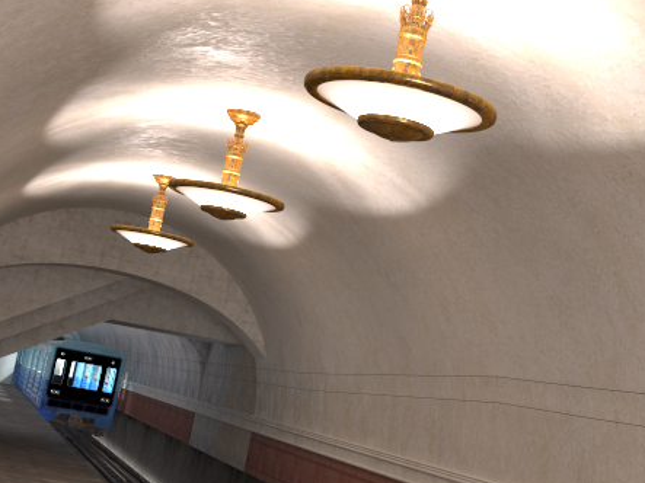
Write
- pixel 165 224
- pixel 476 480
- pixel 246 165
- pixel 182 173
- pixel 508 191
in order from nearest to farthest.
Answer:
pixel 508 191, pixel 476 480, pixel 246 165, pixel 182 173, pixel 165 224

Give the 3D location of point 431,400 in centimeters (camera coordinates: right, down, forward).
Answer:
(114, 166, 1342)

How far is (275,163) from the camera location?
13.2 meters

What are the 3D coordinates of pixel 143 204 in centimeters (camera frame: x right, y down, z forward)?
(-258, -54, 1923)

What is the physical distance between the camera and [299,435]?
18665 millimetres

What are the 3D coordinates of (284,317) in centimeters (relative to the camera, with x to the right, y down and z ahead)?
(-54, 112, 1910)

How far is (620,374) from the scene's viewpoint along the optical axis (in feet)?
30.5

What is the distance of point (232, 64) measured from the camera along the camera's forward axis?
956 centimetres

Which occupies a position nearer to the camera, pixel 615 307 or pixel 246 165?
pixel 615 307

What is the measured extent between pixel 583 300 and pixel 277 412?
36.8 ft

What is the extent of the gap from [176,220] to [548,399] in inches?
401

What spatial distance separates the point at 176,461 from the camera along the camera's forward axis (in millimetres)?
28820

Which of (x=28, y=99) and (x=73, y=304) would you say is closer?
(x=28, y=99)

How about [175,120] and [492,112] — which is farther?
[175,120]

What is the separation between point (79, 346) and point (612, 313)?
3176 cm

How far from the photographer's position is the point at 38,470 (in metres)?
19.0

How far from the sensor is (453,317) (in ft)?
40.5

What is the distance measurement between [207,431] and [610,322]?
1721cm

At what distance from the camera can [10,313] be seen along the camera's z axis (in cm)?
2098

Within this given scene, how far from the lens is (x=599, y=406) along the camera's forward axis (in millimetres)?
9678

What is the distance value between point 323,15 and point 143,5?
1.19 metres

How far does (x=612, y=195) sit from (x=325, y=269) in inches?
303

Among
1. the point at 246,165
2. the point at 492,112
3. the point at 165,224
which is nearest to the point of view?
the point at 492,112
